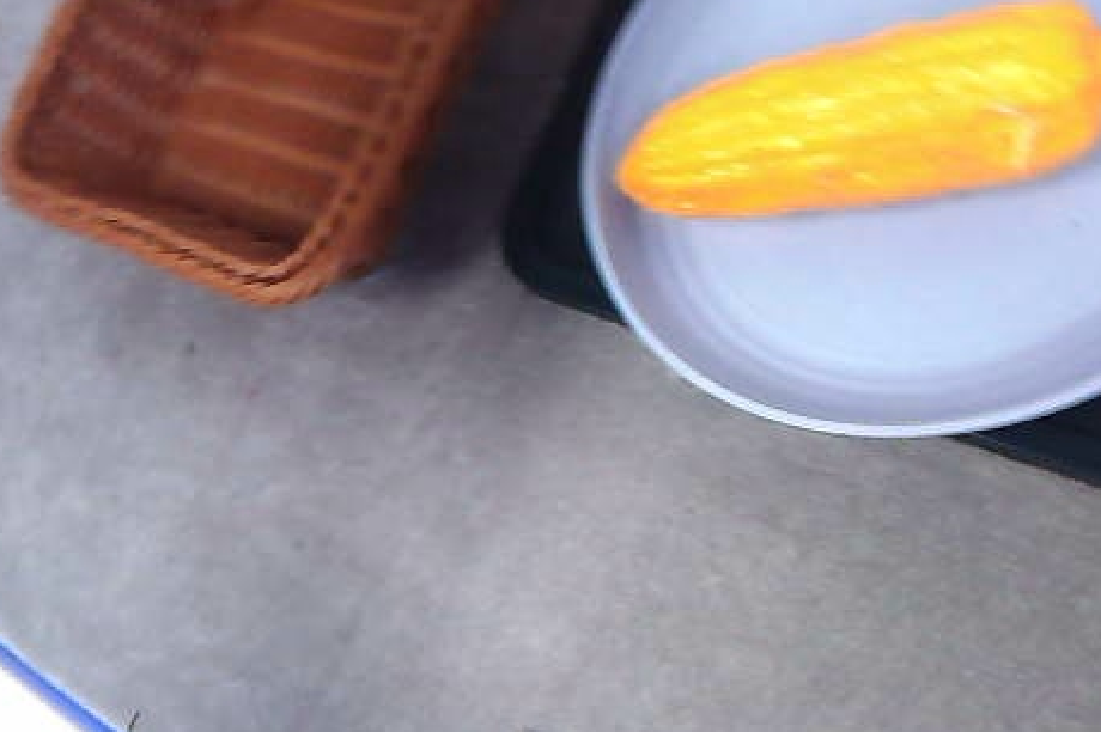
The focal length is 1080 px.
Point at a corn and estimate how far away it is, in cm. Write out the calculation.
Pixel: (984, 96)
Opposite edges: (855, 41), (888, 202)
Apparent size = sqrt((888 - 855)**2 + (202 - 41)**2) = 164 px
Actual size ~ 4.5 cm
Distance from the camera = focal length * actual size / apparent size = 1080 * 4.5 / 164 = 29.6 cm
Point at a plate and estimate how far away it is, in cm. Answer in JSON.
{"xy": [1001, 305], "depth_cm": 30.7}
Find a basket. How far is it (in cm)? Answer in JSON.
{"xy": [228, 132], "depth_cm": 46.6}
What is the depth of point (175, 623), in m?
0.427
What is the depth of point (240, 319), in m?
0.449
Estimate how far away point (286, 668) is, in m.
0.398
